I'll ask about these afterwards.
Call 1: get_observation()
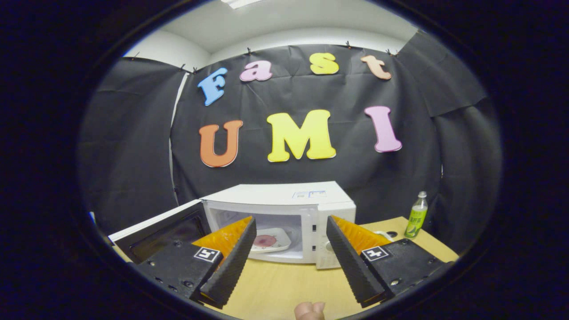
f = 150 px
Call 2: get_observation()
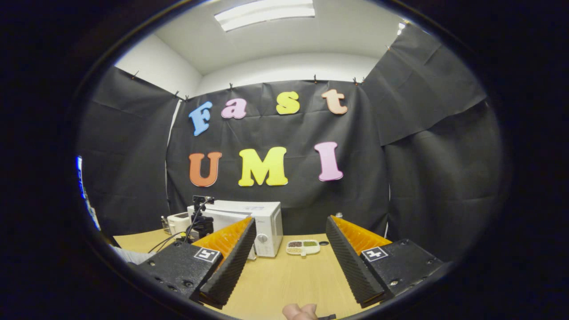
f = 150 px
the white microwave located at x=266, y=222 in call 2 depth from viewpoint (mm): 513
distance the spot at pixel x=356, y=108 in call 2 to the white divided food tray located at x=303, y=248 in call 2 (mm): 1208
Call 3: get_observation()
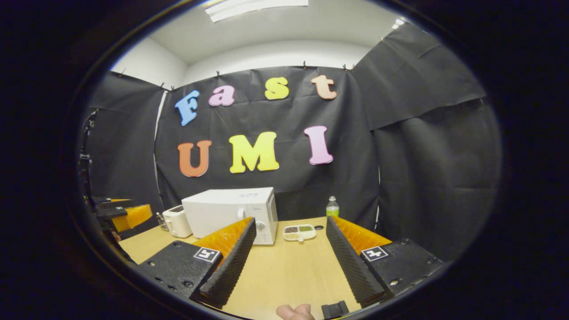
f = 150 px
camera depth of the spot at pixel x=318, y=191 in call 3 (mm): 995
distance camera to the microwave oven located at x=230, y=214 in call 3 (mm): 533
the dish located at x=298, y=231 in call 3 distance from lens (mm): 651
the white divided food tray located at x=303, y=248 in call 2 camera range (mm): 587
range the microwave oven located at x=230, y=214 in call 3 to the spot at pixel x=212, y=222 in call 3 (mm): 123
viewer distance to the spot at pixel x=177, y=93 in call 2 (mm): 1079
